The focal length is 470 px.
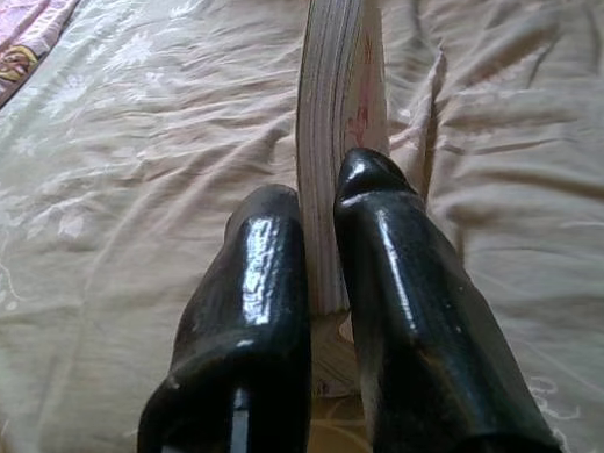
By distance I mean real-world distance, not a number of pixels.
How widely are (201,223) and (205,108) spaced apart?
16.7cm

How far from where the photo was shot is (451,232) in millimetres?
311

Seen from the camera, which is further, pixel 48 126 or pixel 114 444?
pixel 48 126

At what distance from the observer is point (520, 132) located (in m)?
0.346

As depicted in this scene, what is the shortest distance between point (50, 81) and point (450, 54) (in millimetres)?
554

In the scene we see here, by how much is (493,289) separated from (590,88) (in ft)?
0.659

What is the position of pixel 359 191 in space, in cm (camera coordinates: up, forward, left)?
(0.6, 7.5, -0.9)

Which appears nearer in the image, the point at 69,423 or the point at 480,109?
the point at 69,423

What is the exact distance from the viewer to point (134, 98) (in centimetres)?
56.5

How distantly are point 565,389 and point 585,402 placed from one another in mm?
10

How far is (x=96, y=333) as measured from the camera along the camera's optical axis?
35.5 cm

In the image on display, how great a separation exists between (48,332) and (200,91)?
0.297m

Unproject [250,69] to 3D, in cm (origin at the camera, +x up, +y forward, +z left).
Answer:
(18.0, 52.7, 6.0)

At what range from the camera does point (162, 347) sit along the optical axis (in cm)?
33.0

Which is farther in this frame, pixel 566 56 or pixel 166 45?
pixel 166 45

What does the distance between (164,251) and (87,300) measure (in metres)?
0.071

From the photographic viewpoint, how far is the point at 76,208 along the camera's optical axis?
458 millimetres

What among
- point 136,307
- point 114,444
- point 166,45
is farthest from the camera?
point 166,45

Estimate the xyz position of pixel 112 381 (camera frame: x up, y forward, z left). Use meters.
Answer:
(-0.107, 0.326, 0.131)

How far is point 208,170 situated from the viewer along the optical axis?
0.430 m

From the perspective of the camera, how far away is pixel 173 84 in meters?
0.557

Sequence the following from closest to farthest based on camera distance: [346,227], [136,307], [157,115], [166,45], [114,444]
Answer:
[346,227], [114,444], [136,307], [157,115], [166,45]

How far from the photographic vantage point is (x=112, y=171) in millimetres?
479
